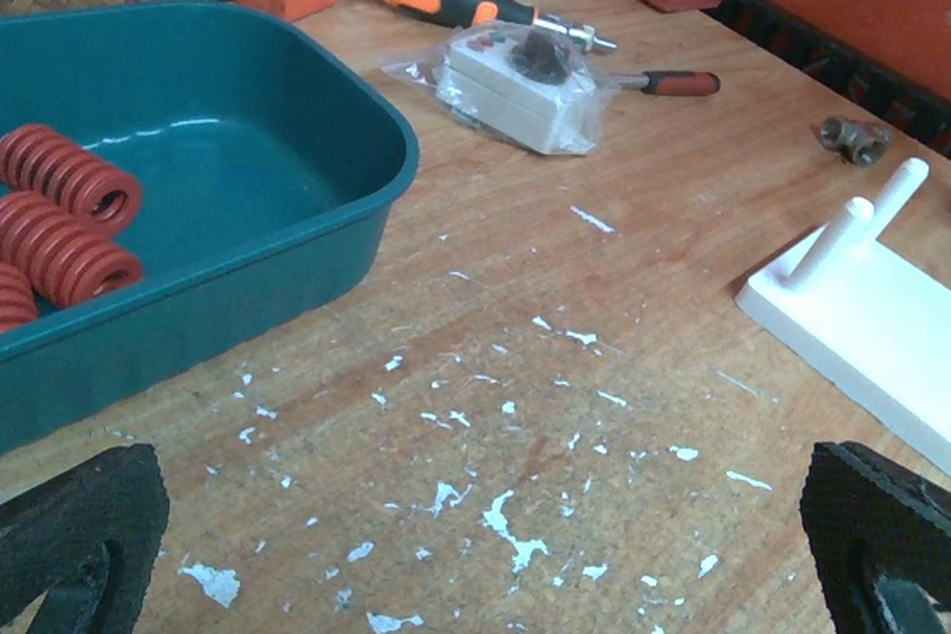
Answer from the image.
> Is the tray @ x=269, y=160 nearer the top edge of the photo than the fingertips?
yes
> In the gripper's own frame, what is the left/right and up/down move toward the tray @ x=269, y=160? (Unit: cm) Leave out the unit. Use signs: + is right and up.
(-10.8, -3.7)
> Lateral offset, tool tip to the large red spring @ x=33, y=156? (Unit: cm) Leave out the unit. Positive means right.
-18.0
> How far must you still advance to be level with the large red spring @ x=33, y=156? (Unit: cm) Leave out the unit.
17.9
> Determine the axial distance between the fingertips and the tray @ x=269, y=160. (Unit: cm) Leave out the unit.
24.8
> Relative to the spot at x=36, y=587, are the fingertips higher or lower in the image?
higher
